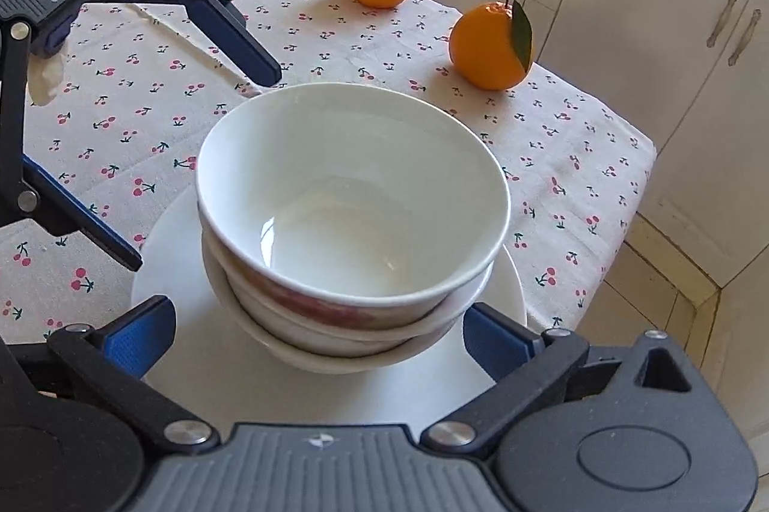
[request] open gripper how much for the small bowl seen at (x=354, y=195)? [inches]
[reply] 3.8 in
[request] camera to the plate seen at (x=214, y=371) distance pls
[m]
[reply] 0.189 m
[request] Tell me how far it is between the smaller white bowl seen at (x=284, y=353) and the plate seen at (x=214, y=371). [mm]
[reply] 74 mm
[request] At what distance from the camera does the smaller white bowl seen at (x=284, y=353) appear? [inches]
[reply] 5.2 in
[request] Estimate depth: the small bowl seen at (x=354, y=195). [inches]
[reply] 7.0 in
